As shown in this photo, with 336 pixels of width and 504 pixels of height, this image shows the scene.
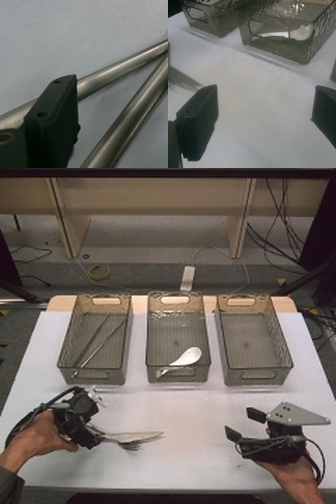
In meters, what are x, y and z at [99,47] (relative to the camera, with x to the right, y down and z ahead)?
(0.008, -0.019, 0.125)

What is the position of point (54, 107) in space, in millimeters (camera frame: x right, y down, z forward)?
(-9, 7, 75)

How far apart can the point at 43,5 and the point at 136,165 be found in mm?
96

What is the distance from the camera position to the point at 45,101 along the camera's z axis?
0.080m

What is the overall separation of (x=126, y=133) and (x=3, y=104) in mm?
65

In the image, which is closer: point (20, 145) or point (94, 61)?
point (20, 145)

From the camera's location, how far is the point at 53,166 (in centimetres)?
7.1

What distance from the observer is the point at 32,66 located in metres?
0.131

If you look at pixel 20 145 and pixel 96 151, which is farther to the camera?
pixel 96 151

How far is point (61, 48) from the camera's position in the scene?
12.8cm

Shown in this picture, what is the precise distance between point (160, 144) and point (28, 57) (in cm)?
8.2

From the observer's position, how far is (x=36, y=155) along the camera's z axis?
2.78 inches

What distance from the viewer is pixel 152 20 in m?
0.120

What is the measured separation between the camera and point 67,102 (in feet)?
0.275

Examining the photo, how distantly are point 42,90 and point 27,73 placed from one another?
0.038ft

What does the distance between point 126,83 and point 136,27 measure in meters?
0.029

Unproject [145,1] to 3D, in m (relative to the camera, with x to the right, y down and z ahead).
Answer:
(0.031, -0.042, 0.120)

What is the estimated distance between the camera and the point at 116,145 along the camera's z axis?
0.411ft

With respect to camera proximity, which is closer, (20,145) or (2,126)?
(20,145)

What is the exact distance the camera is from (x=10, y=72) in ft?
0.436

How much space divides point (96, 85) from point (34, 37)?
41mm
